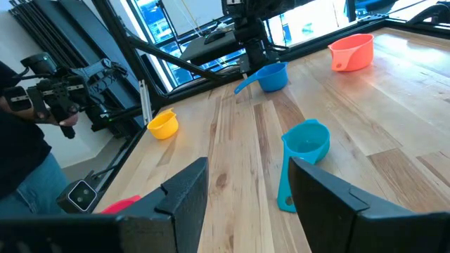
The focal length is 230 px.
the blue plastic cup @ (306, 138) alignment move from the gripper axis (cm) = 10.0 right and 7.3 down
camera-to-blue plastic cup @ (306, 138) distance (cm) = 32.6
